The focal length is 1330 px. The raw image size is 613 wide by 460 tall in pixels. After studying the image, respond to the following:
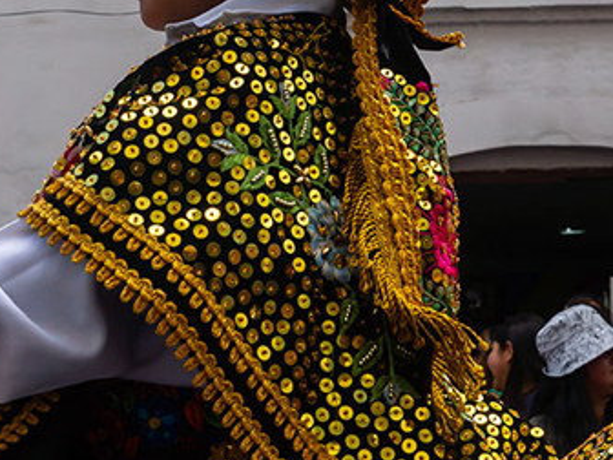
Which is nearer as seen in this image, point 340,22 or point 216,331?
point 216,331

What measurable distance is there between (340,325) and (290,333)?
0.07 m

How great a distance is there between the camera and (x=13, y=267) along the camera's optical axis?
1.52m

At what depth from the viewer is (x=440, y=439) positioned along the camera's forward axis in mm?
1694

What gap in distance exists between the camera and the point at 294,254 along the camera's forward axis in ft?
5.26

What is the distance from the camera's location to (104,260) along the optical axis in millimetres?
1503

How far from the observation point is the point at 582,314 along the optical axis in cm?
540

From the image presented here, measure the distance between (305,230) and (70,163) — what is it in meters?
0.30

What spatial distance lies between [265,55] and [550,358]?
3.84 metres

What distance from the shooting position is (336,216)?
1.71 meters

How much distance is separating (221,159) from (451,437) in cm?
46

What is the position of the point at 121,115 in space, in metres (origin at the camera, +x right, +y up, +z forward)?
(-0.23, 0.14, 1.61)

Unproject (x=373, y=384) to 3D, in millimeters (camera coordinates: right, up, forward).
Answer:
(78, -187, 1657)

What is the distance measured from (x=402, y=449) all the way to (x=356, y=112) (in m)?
0.47

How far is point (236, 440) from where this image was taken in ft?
5.11

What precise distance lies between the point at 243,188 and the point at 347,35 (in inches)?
18.5

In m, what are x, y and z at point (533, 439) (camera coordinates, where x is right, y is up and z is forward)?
(0.30, -0.28, 1.89)

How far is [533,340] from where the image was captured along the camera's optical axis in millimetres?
5710

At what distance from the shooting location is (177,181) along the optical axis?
1.57 m
